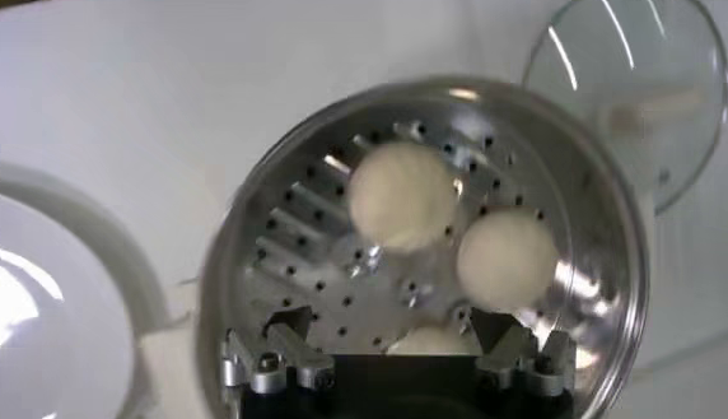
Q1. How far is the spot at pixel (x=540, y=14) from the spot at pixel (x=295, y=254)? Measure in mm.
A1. roughly 377 millimeters

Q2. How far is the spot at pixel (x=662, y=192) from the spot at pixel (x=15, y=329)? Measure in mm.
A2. roughly 744 millimeters

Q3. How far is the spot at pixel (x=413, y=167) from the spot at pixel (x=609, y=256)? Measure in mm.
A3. roughly 168 millimeters

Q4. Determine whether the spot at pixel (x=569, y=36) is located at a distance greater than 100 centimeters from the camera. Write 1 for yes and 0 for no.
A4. 0

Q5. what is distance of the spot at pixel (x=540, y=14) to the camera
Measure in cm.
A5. roughly 45.4 centimeters

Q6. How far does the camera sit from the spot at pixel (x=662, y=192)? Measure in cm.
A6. roughly 52.3 centimeters

